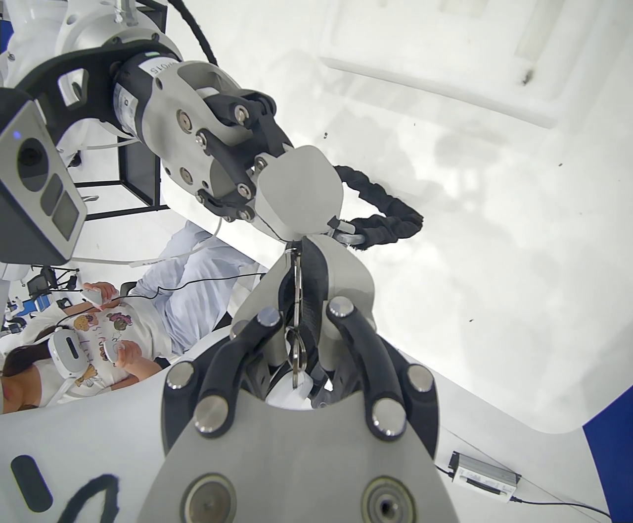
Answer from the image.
How far is the point at [529, 161] from the point at [114, 331]? Report lengths in mm.
Around 1154 mm.
How far is the point at [427, 450] from the point at [131, 273]? Report lengths in mm.
Around 2723 mm.
How far is the point at [144, 177] from the point at [187, 386]? Report lengths in mm.
Around 1253 mm.
